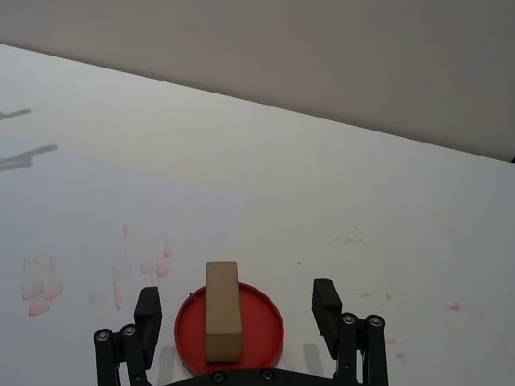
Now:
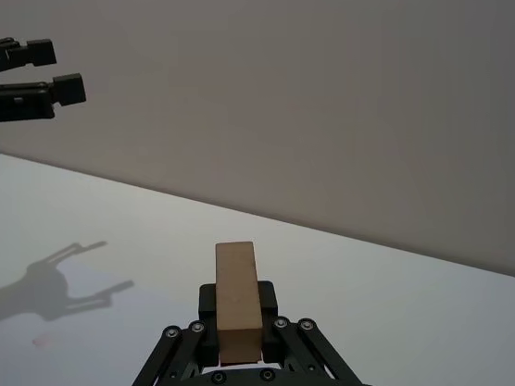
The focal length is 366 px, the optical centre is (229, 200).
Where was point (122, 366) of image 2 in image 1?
[40, 216]
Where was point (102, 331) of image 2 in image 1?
[20, 188]
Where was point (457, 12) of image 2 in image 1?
out of view
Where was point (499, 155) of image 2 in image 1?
[442, 12]
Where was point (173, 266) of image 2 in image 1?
[102, 131]
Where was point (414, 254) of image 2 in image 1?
[351, 124]
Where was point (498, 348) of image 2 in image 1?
[411, 201]
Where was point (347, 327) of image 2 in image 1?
[273, 183]
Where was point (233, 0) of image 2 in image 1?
out of view
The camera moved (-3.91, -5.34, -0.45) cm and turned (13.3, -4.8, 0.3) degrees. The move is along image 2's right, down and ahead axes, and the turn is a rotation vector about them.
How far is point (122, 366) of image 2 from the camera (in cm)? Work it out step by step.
Same point in image 1: (40, 216)
Lens distortion: small
Without the rotation = (40, 216) rotated by (-13.3, 4.8, -0.3) degrees = (72, 302)
Parallax in y = 302 − 366 = -64 px
Pixels from centre = 302 − 200 = 102 px
Depth = (focal length × move down − pixels from centre × move ahead) / parallax = (366 × (-5.34) − 102 × (-0.45)) / (-64) = (-1954.44 − (-45.9)) / (-64) = -1908.54 / (-64) = 29.8 cm
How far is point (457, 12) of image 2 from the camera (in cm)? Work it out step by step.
Same point in image 1: out of view, so can't triangulate
Depth by eye ≈ 32.8 cm
